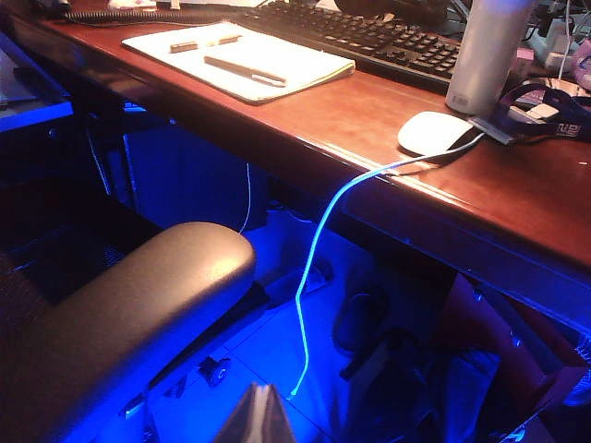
[INFO] depth reading for the point at <329, 231>: 62.5 inches
[INFO] line length the point at <355, 92> to the point at <213, 225>: 11.4 inches
[INFO] the point at <220, 365> range from camera: 24.5 inches
[INFO] range the point at <464, 80> to the point at <329, 231>: 43.1 inches
[INFO] the point at <355, 92> camera distance: 22.2 inches
